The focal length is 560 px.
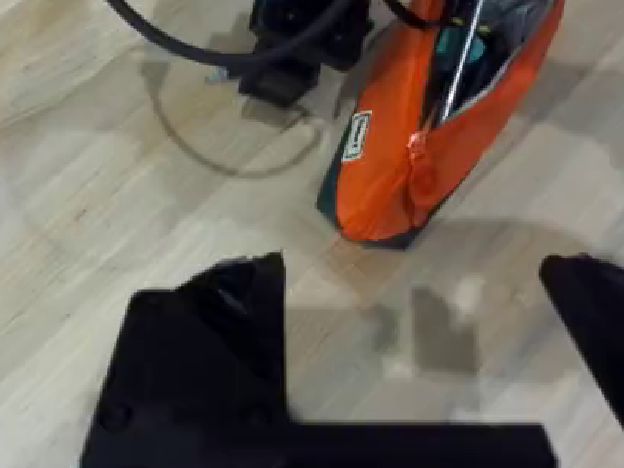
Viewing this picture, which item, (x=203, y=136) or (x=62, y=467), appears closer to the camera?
(x=62, y=467)

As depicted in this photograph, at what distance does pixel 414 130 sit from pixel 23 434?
1.061 feet

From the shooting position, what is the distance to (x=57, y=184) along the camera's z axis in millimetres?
413

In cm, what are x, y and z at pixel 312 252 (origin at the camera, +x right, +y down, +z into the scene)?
(0.0, 1.4, 41.8)

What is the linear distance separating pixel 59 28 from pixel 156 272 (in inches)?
8.57

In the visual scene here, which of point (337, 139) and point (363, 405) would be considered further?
point (337, 139)

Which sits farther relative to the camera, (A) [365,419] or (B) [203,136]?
(B) [203,136]

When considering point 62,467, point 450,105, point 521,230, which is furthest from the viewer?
point 521,230

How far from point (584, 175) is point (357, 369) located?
0.238 m

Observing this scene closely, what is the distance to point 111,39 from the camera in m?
0.445

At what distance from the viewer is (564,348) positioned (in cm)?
41.9

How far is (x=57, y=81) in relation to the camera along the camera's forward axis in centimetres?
43.2

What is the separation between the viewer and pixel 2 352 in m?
0.381

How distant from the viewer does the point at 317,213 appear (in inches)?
16.77

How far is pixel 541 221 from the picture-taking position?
0.441 meters

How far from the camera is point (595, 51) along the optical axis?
0.483m

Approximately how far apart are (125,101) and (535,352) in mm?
362

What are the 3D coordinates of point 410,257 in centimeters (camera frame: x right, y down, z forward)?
(7.3, 1.7, 42.4)

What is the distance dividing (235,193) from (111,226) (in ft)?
0.309

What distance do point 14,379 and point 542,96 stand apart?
0.455m

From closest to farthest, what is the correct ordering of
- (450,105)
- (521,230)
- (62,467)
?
(62,467) < (450,105) < (521,230)

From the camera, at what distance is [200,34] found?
1.486 ft

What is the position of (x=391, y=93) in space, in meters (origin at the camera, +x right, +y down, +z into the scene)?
(0.052, -0.093, 0.373)
